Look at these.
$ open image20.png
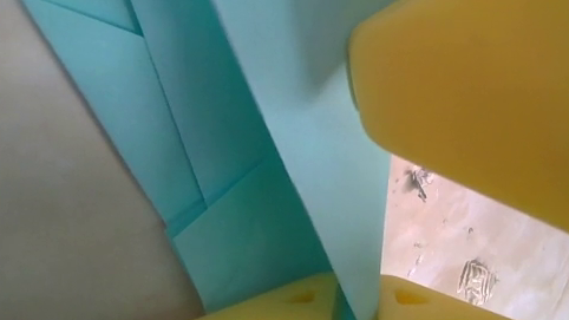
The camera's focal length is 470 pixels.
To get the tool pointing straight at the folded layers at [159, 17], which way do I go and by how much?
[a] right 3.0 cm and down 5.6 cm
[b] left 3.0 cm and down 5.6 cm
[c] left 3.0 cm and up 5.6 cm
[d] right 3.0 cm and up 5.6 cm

c

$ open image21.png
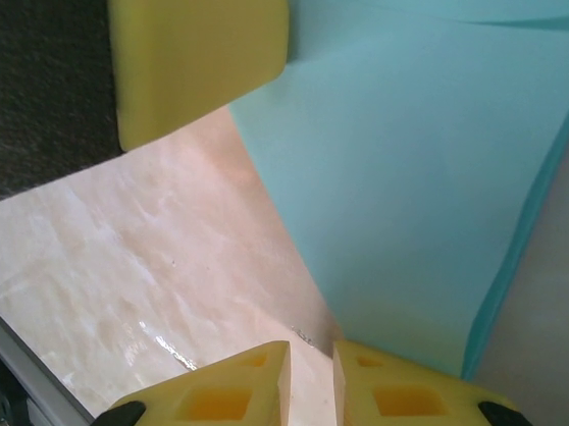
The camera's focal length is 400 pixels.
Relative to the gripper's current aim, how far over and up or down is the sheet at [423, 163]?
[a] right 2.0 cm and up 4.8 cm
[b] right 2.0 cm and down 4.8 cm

a

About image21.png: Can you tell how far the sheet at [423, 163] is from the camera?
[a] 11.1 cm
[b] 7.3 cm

b

